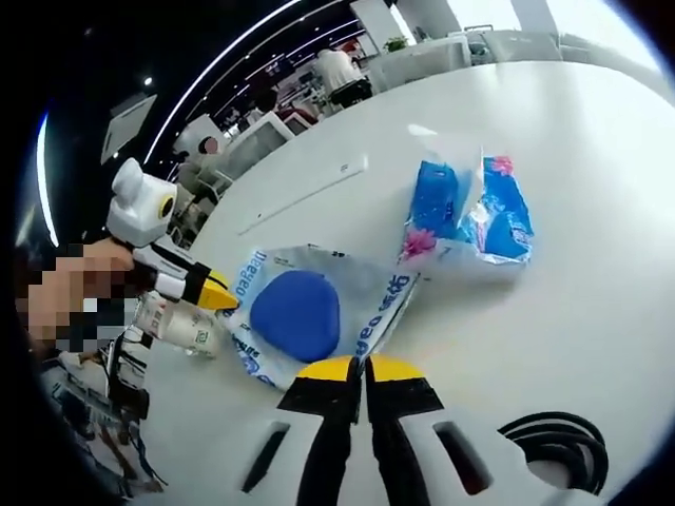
Which lies at the greater depth: the spot at pixel (x=321, y=66) or the spot at pixel (x=361, y=304)? Reply in plain English.
I think the spot at pixel (x=321, y=66).

distance camera the bag located at (x=316, y=316)
Reply in plain English.
Its depth is about 7.0 inches.

Could you check which is nearer to the camera, the spot at pixel (x=330, y=373) or the spot at pixel (x=391, y=325)? Reply in plain English.
That's the spot at pixel (x=330, y=373).

Estimate the camera's range to the spot at pixel (x=311, y=314). Reply in plain English.
7.1 inches, roughly.

Which has the larger distance to the camera, the spot at pixel (x=287, y=201) or the spot at pixel (x=189, y=198)? Reply in plain English.
Looks like the spot at pixel (x=189, y=198).

I need the actual distance from the spot at pixel (x=189, y=198) to the bag located at (x=316, y=316), not the on-screen one. Reply in plain English.
Estimated: 188.4 inches.

